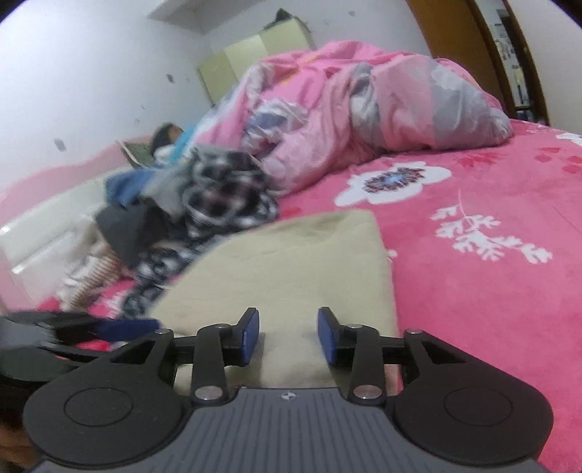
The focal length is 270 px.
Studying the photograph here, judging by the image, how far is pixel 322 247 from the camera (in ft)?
0.856

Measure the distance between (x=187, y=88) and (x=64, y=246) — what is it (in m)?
1.800

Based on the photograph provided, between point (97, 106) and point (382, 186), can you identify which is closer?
point (382, 186)

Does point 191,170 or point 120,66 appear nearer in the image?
point 191,170

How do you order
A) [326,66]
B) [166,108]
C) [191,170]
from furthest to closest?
[166,108]
[326,66]
[191,170]

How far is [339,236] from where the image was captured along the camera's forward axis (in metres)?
0.275

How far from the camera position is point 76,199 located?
1.010m

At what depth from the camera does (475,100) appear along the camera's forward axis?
45.9 centimetres

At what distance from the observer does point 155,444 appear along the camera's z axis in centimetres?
3.7

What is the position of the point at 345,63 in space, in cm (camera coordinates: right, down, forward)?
(20.2, -70.0, 84.4)

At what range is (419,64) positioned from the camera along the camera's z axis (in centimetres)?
52.9

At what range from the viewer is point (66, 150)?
102.7 centimetres

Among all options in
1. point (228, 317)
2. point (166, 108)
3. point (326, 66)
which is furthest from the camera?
point (166, 108)

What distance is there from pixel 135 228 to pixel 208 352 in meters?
0.618

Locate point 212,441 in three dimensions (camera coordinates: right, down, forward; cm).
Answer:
(-1.5, 3.7, 4.1)

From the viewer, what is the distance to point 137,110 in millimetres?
1517

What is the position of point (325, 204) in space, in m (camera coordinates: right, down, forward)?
(0.069, -0.090, 0.552)

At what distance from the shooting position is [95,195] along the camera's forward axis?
1115mm

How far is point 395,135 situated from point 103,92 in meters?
1.778

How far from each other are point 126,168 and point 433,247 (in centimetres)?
161.2

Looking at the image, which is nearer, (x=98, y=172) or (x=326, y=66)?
(x=326, y=66)

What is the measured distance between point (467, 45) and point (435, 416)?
102.20 inches

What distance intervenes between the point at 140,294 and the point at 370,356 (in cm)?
44.3
